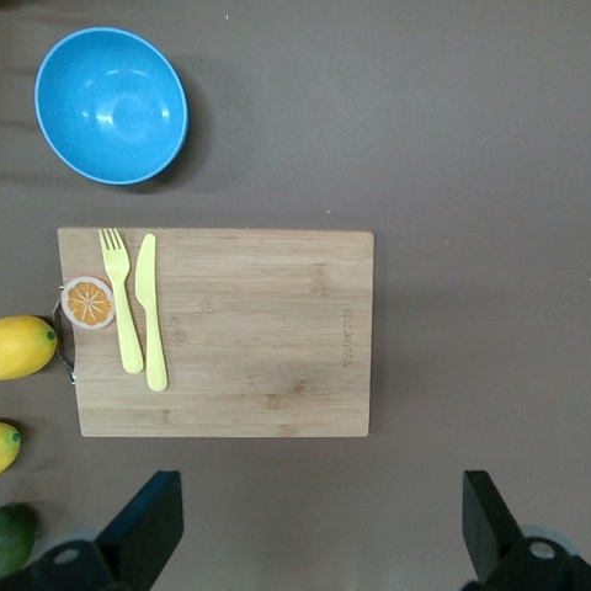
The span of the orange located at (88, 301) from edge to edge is 0.054m.
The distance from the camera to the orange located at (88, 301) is 0.500m.
